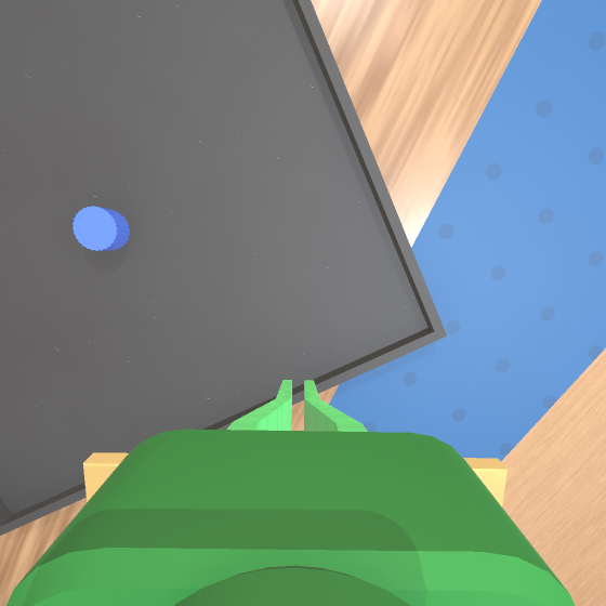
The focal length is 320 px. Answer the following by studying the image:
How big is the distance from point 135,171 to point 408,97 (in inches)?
5.49

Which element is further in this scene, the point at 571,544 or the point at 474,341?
the point at 571,544

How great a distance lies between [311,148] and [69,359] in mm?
170

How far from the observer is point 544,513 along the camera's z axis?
127.9cm

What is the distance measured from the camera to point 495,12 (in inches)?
6.07

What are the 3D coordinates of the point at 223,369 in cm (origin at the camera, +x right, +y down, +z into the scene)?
(-4.4, 3.7, 17.8)

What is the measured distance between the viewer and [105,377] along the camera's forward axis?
17.8 centimetres

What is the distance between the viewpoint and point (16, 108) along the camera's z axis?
0.155 meters

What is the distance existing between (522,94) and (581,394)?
1.454 meters

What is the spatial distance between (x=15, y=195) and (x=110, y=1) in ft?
0.333

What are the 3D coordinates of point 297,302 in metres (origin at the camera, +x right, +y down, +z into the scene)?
(-0.003, 0.000, 0.173)

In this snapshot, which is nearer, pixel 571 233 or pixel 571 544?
pixel 571 233

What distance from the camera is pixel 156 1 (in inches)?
5.85

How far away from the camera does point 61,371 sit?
0.581 feet

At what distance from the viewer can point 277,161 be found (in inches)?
6.33

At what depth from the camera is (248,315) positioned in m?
0.174

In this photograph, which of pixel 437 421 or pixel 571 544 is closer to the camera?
pixel 437 421

